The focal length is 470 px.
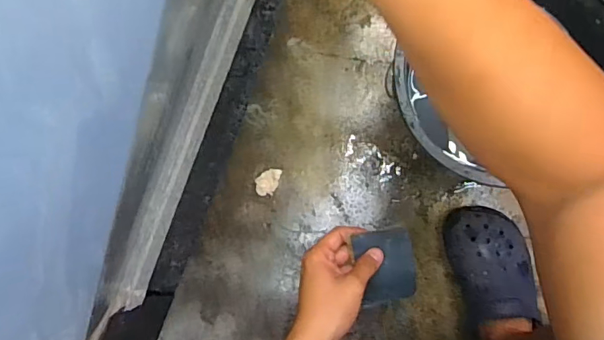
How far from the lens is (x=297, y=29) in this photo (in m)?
0.797

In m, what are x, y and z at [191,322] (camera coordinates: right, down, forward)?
(-0.193, 0.268, 0.837)

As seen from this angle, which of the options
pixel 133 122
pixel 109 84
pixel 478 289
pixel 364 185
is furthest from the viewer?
pixel 364 185

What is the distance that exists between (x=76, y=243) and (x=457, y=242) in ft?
1.910

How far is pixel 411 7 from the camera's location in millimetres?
220

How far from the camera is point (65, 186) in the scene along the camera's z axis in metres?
0.228

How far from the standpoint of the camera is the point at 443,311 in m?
0.745

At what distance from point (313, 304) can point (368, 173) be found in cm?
32.7

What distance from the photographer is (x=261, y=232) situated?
0.802m

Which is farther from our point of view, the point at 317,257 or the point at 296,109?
the point at 296,109

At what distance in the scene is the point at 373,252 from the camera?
0.541 m

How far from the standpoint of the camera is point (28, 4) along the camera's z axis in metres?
0.182

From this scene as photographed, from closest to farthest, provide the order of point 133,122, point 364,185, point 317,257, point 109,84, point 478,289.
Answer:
point 109,84, point 133,122, point 317,257, point 478,289, point 364,185

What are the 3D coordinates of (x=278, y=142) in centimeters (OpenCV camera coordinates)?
(-3.8, -4.7, 80.7)

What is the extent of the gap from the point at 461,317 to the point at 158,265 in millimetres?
514

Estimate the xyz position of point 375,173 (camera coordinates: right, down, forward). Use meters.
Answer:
(0.123, 0.006, 0.775)

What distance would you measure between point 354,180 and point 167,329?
0.416 meters

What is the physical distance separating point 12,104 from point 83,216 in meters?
0.075

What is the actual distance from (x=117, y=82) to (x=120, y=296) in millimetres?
215

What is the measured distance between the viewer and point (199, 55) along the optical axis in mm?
366

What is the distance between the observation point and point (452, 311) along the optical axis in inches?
29.10

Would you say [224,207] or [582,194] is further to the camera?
[224,207]
